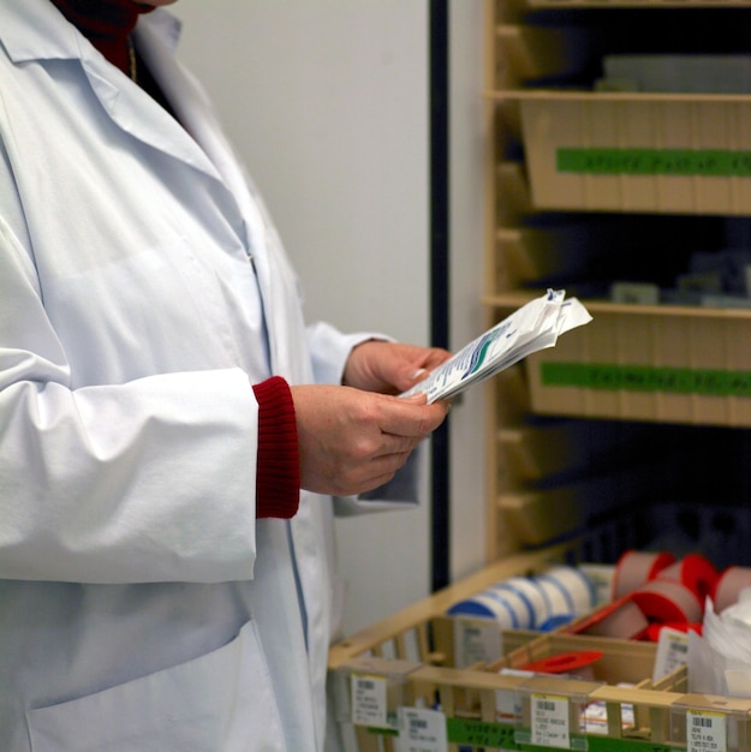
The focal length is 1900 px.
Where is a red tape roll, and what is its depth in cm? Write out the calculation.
Location: (566, 663)
Endpoints: (522, 668), (601, 657)
Size in the image = √((601 − 522)² + (668 − 657)²) = 80 px
Real size ≈ 6.5 cm
Depth = focal length × real size ÷ size in the image = 1900 × 6.5 ÷ 80 = 154.4 cm
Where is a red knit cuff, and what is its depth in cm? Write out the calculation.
Location: (276, 451)
Endpoints: (274, 376), (279, 517)
Size in the image = √((279 − 274)² + (517 − 376)²) = 141 px
Real size ≈ 9.6 cm
Depth = focal length × real size ÷ size in the image = 1900 × 9.6 ÷ 141 = 129.4 cm
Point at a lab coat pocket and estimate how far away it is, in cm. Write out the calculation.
Location: (173, 709)
Endpoints: (29, 733), (272, 692)
Size in the image = √((272 − 29)² + (733 − 692)²) = 246 px
Real size ≈ 17.0 cm
Depth = focal length × real size ÷ size in the image = 1900 × 17.0 ÷ 246 = 131.3 cm
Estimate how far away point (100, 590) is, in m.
1.31
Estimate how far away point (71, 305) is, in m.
1.29
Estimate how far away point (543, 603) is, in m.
1.70
